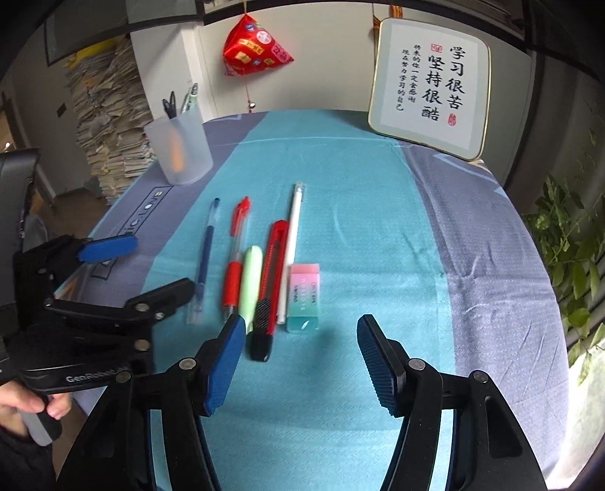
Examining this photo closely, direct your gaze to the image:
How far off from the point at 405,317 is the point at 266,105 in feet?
2.40

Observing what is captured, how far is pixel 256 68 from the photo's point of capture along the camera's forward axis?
0.47 meters

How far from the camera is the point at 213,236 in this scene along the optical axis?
20.5 cm

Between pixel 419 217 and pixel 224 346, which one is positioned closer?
pixel 224 346

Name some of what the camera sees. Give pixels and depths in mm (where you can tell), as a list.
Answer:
- clear blue gel pen (206, 257)
- frosted plastic cup (180, 149): 238 mm
- red grip (232, 282): 159 mm
- pale green marker (252, 280): 157 mm
- framed calligraphy panel (431, 89): 246 mm
- red pyramid-shaped ornament (255, 49)

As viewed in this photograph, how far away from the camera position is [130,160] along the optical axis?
0.92m

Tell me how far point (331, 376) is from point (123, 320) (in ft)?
0.38

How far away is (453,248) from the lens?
17.3 centimetres

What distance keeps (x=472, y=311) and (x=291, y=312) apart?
0.13 metres

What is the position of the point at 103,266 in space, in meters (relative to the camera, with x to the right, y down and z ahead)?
(-0.221, 0.009, 0.193)

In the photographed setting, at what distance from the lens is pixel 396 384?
6.1cm

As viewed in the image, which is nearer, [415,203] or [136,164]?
[415,203]

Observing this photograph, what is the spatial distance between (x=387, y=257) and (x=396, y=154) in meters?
0.19

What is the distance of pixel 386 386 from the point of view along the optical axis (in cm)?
6.6

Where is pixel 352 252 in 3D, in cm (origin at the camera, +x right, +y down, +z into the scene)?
(4.0, -0.4, 17.9)

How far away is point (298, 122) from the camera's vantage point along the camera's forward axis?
378 millimetres

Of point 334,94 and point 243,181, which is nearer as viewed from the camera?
point 243,181

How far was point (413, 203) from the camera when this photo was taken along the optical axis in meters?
0.21
